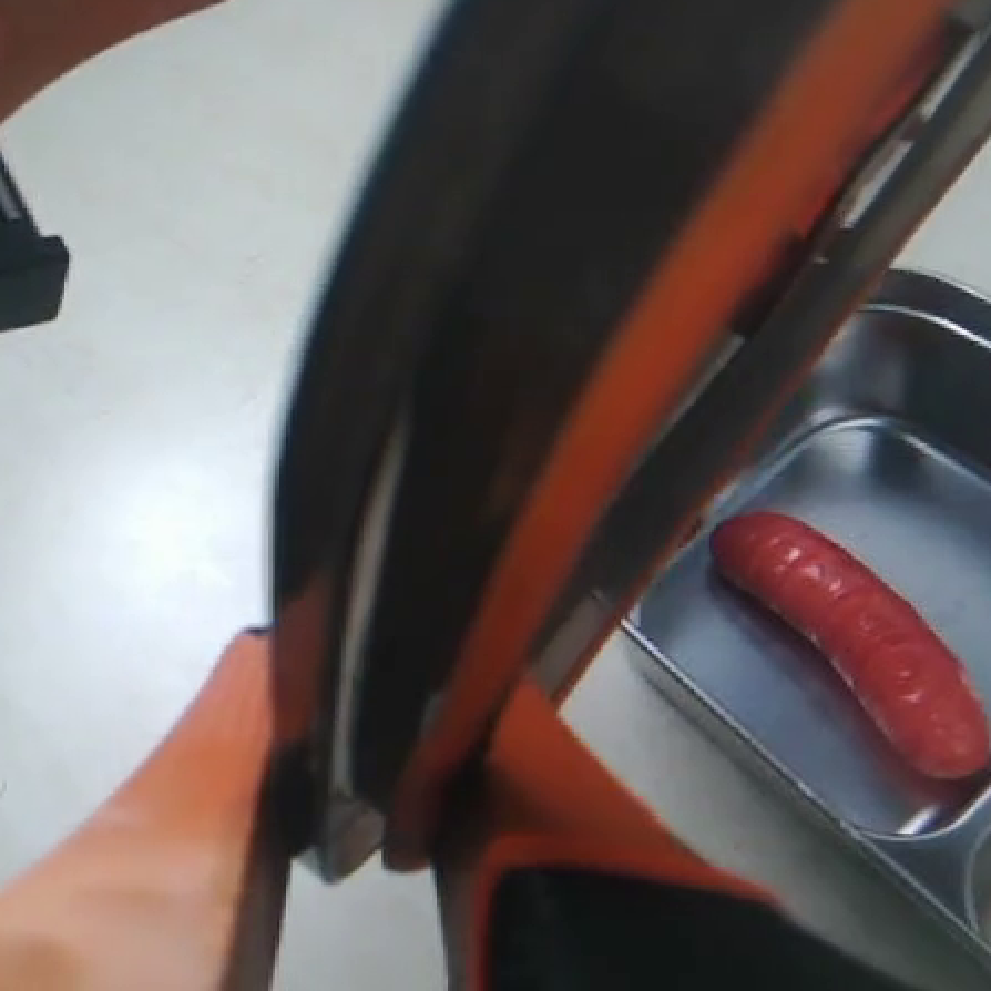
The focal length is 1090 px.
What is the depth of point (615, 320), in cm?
6.5
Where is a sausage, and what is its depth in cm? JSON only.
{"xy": [854, 637], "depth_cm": 31.5}
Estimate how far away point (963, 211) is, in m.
0.432
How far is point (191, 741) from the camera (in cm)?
8.7
